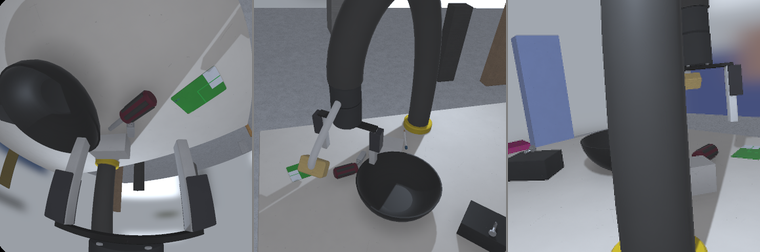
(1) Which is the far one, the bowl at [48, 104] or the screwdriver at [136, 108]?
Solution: It's the bowl.
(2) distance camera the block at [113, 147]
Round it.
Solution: Around 24 cm.
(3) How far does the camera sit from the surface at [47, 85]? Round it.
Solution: 16 cm, roughly.
